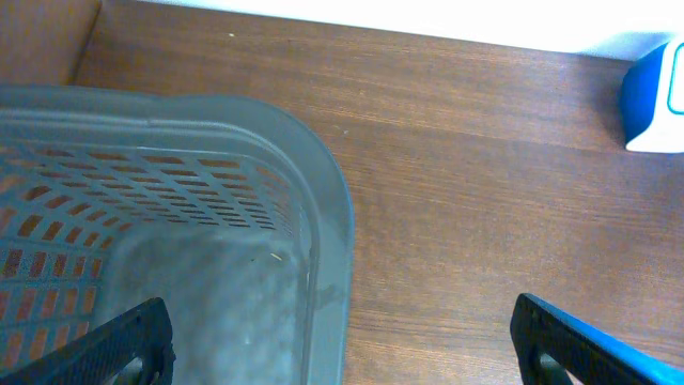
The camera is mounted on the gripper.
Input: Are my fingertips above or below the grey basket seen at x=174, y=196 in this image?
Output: below
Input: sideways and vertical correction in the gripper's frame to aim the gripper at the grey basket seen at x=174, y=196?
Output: 15.0cm left and 6.5cm down
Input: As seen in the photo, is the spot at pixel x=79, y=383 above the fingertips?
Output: no
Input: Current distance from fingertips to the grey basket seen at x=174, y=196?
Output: approximately 26.1cm
